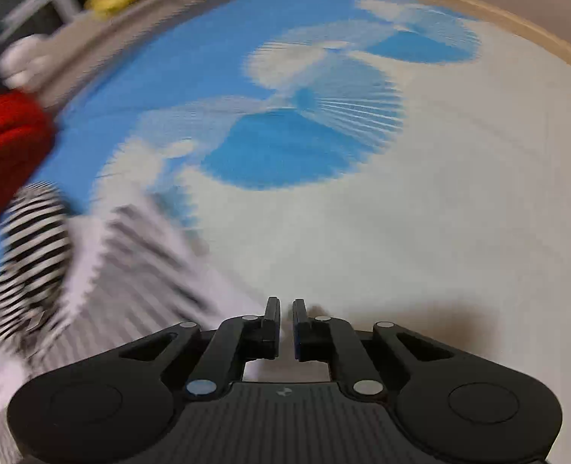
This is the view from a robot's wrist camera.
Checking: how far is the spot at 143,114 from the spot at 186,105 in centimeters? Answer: In the real scene, the spot at 143,114 and the spot at 186,105 are separated by 9.3 cm, point to point.
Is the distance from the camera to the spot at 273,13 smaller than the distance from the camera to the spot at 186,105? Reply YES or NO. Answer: NO.
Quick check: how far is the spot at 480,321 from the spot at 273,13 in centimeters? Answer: A string stretched from the spot at 480,321 to the spot at 273,13 would measure 67.7 cm.
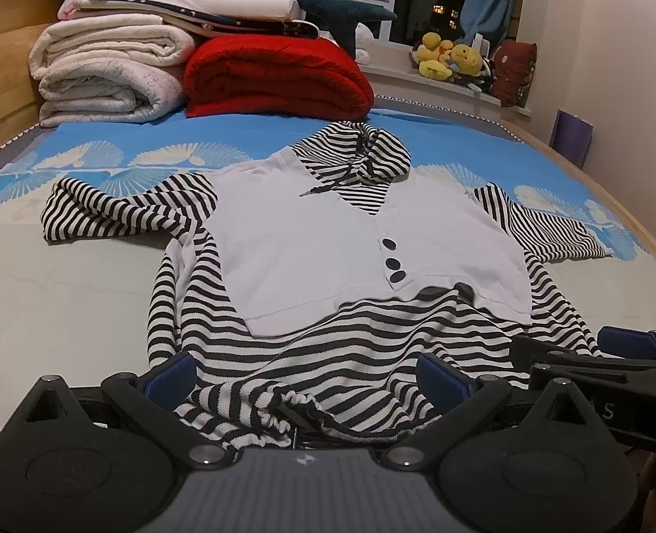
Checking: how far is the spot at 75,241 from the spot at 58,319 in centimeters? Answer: In the real scene, the spot at 75,241 and the spot at 58,319 are separated by 16.1 cm, point to point.
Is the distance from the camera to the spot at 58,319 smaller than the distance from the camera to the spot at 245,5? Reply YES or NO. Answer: YES.
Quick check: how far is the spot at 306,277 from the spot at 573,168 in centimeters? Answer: A string stretched from the spot at 306,277 to the spot at 573,168 would measure 118.4 cm.
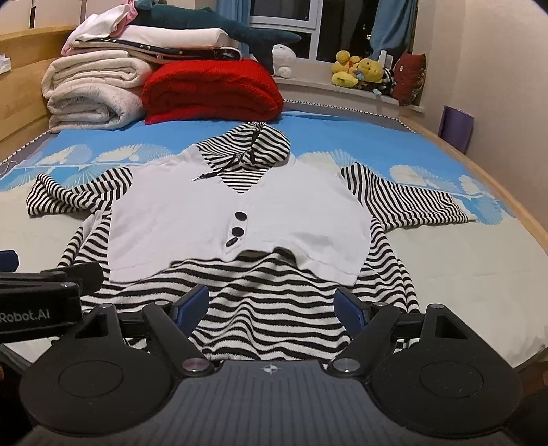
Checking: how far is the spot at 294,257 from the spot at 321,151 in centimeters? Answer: In the real scene, the spot at 294,257 and the spot at 321,151 are separated by 50.7 cm, point to point.
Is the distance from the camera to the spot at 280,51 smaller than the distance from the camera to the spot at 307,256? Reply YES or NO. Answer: NO.
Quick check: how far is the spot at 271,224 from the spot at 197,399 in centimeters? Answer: A string stretched from the spot at 271,224 to the spot at 197,399 would measure 38.4 cm.
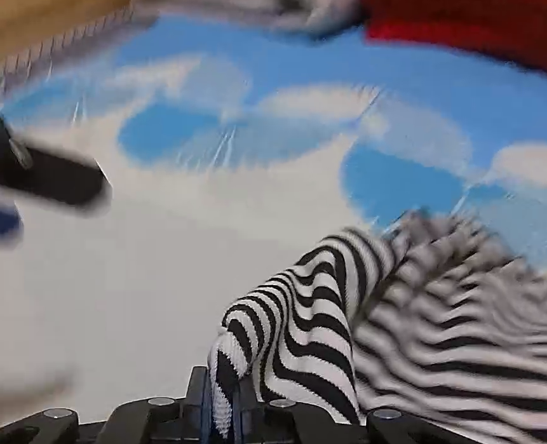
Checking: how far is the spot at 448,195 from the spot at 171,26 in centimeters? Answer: In the real scene, the spot at 448,195 and the spot at 171,26 are separated by 75.2 cm, point to point.
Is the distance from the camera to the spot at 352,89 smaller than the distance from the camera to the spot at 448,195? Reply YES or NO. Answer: NO.
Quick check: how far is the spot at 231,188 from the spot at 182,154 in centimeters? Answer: A string stretched from the spot at 231,188 to the spot at 182,154 would measure 9.5 cm.
